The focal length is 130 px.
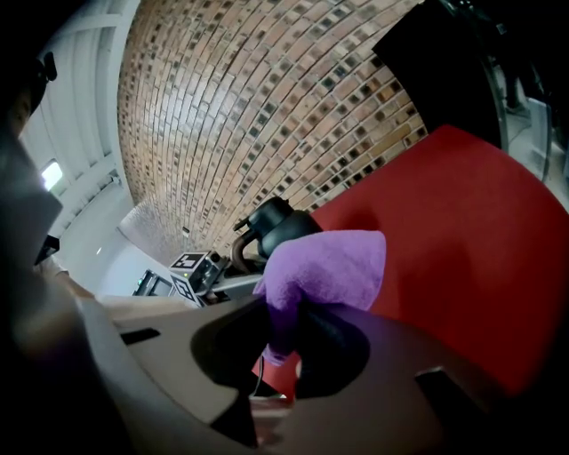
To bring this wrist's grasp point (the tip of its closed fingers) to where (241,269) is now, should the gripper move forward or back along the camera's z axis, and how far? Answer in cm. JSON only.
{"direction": "forward", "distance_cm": 13.4}

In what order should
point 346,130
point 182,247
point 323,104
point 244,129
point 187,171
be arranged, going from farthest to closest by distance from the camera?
point 182,247 → point 187,171 → point 244,129 → point 346,130 → point 323,104

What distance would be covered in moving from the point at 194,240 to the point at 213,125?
159.7 cm

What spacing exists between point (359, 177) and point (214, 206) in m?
1.076

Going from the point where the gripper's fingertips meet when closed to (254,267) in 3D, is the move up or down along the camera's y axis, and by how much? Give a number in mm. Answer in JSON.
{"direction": "down", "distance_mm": 26}

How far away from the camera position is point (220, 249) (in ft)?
5.433

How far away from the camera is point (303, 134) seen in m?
0.548

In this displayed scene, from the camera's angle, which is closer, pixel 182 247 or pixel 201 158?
pixel 201 158

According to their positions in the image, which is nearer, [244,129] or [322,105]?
[322,105]

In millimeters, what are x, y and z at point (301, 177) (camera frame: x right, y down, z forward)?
(103, -265, 715)

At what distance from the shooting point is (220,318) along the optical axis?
0.174 feet

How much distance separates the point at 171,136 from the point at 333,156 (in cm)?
102.7

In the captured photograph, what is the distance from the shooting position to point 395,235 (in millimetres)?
225

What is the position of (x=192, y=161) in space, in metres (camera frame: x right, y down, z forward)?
(-0.619, -0.436, 0.763)

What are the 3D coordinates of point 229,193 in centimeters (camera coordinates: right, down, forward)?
(-38.4, -22.9, 91.5)

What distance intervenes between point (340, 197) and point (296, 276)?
0.439m

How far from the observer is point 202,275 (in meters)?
0.207

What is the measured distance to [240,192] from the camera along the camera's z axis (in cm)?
88.8

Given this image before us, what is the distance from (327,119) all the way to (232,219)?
996mm

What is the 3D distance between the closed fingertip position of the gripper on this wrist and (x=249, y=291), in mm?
96

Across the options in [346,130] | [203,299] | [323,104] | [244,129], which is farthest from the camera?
[244,129]

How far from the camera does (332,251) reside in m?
0.094

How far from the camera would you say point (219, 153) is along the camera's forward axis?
696mm

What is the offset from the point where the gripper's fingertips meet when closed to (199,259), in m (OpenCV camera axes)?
(-0.151, 0.012, 0.119)

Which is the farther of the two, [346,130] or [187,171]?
[187,171]

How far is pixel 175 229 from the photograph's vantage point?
160.6cm

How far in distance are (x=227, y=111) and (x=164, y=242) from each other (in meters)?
2.901
